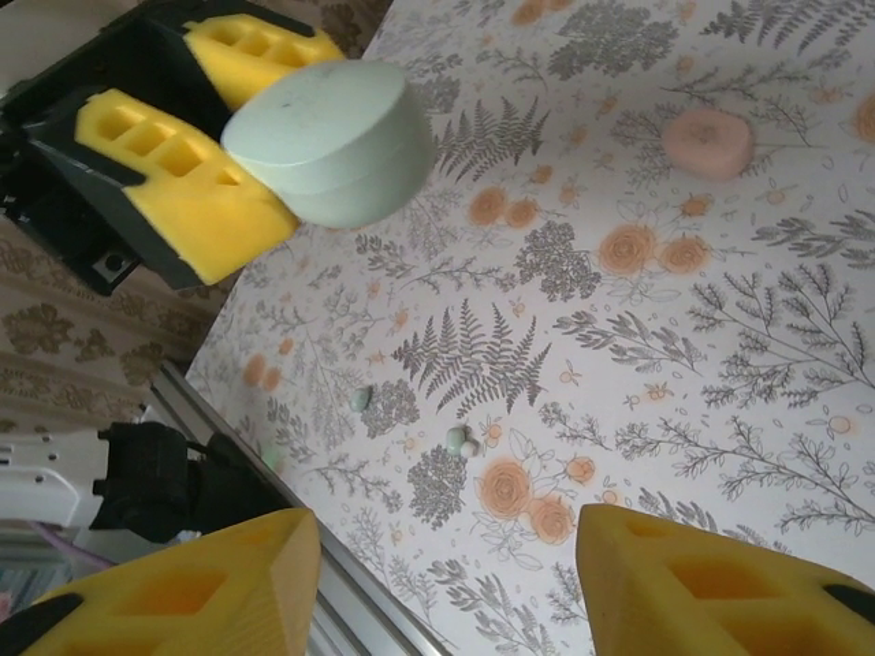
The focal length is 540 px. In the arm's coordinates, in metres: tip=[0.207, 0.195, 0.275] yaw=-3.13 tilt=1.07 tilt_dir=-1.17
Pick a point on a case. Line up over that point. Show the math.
Case: at (335, 137)
Where the gripper would land: (730, 586)
Error right in the image ≈ -0.007 m
Error up in the image ≈ 0.077 m
Image right, in the arm's axes = (cos(yaw), sin(yaw)) = (cos(-3.13), sin(-3.13)) = (-1.000, -0.012)
Image up, in the arm's axes = (-sin(yaw), cos(yaw)) = (0.012, -1.000)
Move = error right × image right + error up × image up = -0.007 × (-1.000, -0.012) + 0.077 × (0.012, -1.000) = (0.008, -0.077) m
Target = tip + move = (0.207, 0.195) + (0.008, -0.077) = (0.215, 0.118) m
Length of the move = √(0.008² + (-0.077)²) = 0.077 m
Lined up before the move (within 0.02 m)? 0.077 ≥ 0.02, so no
